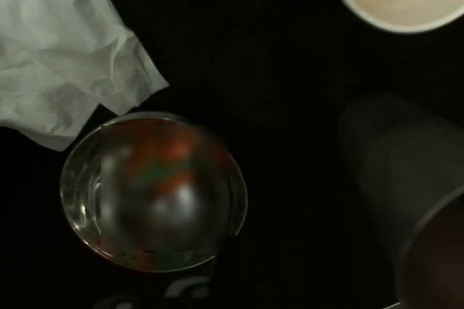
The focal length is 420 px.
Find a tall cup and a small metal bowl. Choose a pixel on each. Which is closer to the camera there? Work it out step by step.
Tall cup: pixel (407, 167), depth ≈ 21.9 cm
Small metal bowl: pixel (155, 190), depth ≈ 31.6 cm
Compare the depths: 21.9 < 31.6
Answer: tall cup
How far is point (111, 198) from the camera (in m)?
0.296
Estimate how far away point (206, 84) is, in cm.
30.9
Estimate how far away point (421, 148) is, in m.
0.224
